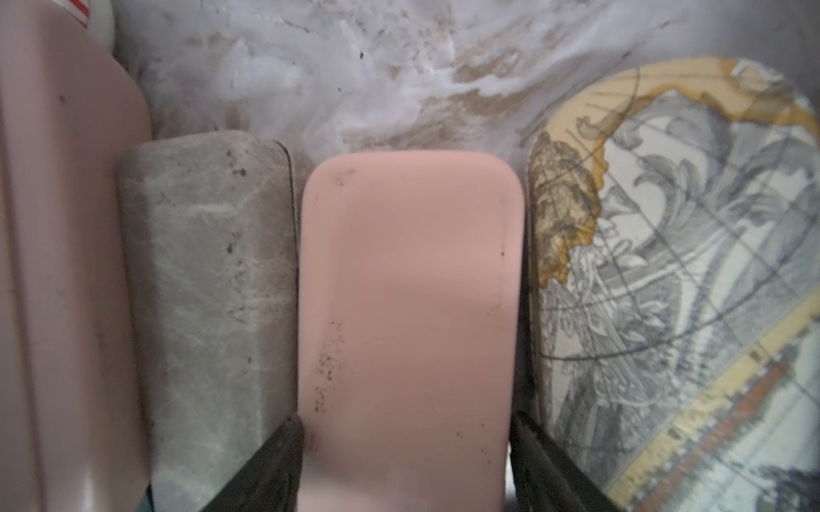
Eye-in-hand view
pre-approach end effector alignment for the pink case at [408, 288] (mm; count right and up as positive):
1, 45
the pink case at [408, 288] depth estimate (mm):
84
